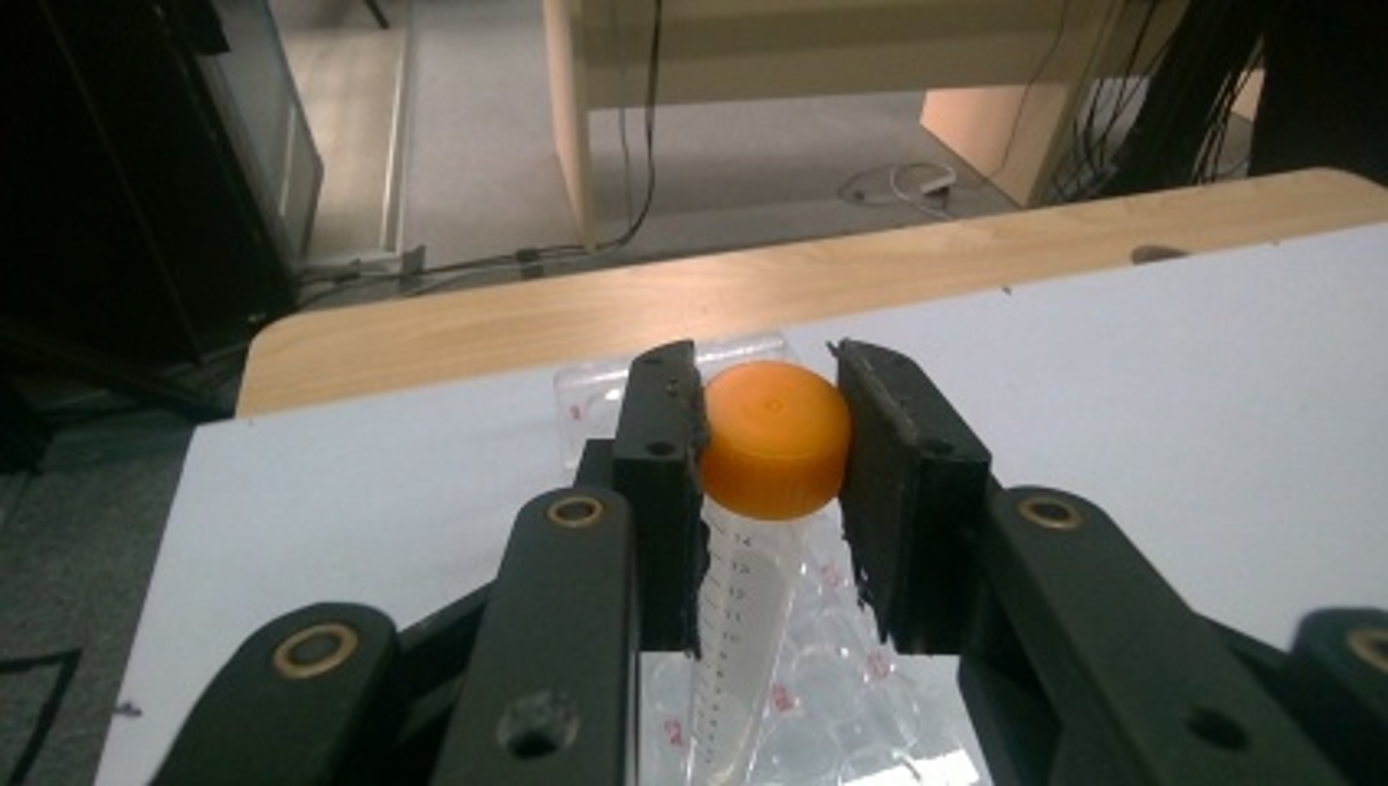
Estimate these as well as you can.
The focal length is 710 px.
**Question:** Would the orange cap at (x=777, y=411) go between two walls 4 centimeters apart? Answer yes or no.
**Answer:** yes

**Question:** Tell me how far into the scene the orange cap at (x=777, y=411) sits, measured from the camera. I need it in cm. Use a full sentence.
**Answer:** The z-distance from the camera to the orange cap at (x=777, y=411) is 9.6 centimeters.

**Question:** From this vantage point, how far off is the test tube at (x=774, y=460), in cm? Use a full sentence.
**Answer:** The camera is separated from the test tube at (x=774, y=460) by 8.9 centimeters.

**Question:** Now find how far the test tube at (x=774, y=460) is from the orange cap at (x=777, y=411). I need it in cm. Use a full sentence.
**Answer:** The real-world distance between the orange cap at (x=777, y=411) and the test tube at (x=774, y=460) is approximately 0.9 centimeters.

